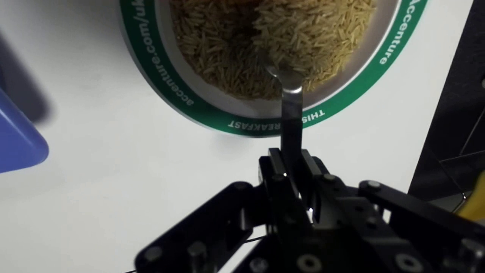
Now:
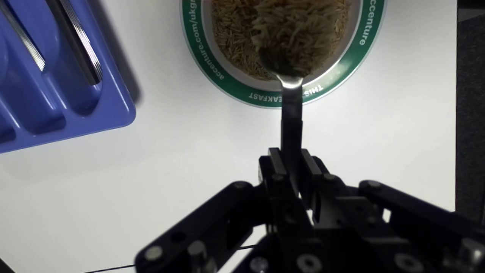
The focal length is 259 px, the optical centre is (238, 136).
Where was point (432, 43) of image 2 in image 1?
[434, 48]
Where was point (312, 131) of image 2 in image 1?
hidden
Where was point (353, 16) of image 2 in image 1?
[378, 25]
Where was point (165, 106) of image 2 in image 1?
[94, 121]
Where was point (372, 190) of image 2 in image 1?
on the gripper
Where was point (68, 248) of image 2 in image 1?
out of view
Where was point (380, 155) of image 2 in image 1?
[356, 160]
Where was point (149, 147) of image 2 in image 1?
[75, 171]
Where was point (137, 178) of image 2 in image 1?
[62, 207]
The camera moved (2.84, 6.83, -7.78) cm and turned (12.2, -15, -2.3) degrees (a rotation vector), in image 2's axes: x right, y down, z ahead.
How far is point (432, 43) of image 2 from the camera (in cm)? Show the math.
Match in image 1: (434, 48)
Lens distortion: small
Corrected for the turn = (434, 48) rotated by (-12.2, 15, 2.3) degrees = (558, 101)
Disparity in x = 558 - 432 = 126 px
Pixels from centre = 558 - 238 = 320 px
Depth = (focal length * move right - pixels from centre * move ahead) / disparity = (259 * 2.84 - 320 * (-7.78)) / 126 = (735.56 - (-2489.6)) / 126 = 3225.16 / 126 = 25.6 cm
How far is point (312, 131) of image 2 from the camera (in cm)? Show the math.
Match in image 1: hidden, so can't triangulate
Depth: about 31.1 cm
